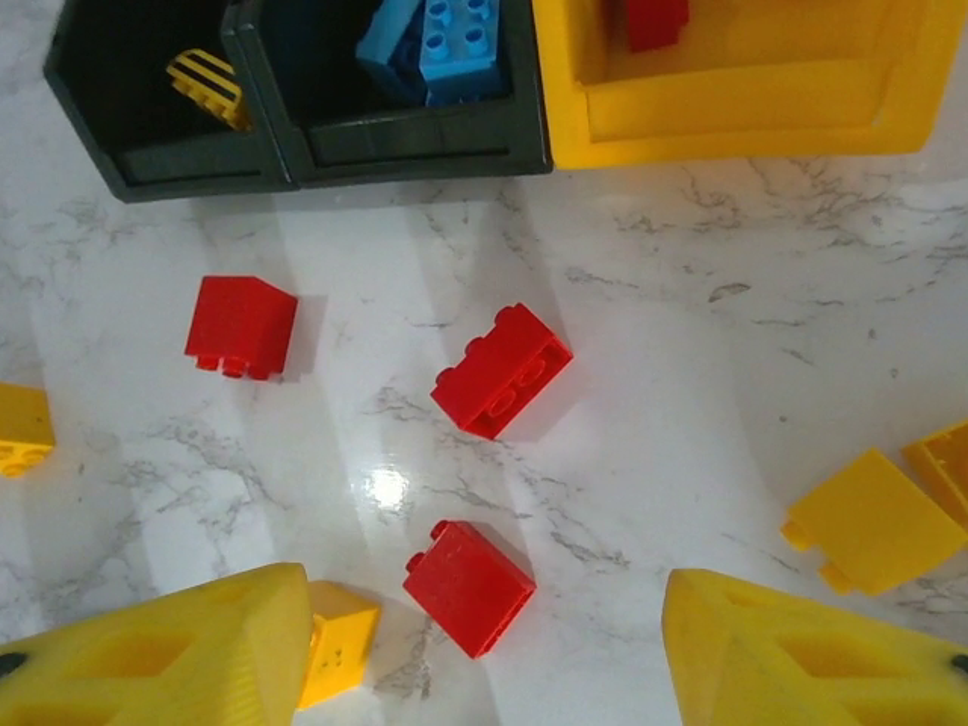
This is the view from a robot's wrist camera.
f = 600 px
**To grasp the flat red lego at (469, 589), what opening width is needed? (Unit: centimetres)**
I'd say 4.0 cm.

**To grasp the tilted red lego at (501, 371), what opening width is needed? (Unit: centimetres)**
I'd say 4.7 cm.

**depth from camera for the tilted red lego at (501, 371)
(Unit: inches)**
Roughly 8.3 in from the viewpoint.

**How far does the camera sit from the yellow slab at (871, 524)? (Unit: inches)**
Estimated at 6.5 in.

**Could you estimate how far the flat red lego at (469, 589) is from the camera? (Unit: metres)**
Around 0.213 m.

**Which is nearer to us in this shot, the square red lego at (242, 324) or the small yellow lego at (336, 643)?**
The small yellow lego is closer.

